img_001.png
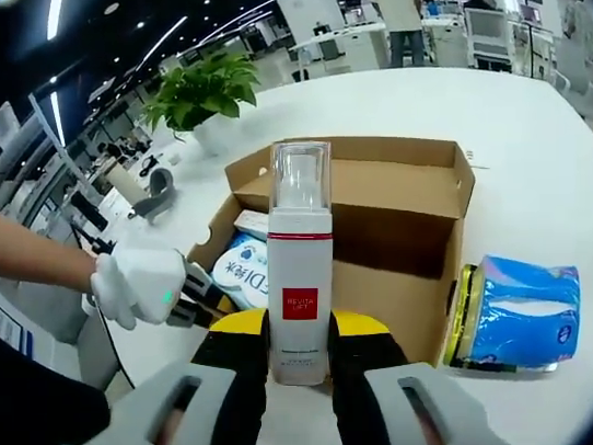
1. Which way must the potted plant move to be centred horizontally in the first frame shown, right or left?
right
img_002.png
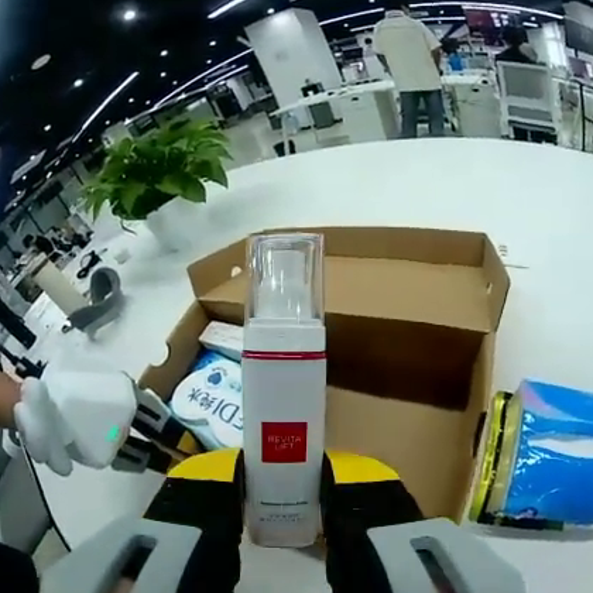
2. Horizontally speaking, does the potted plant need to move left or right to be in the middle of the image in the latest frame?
right
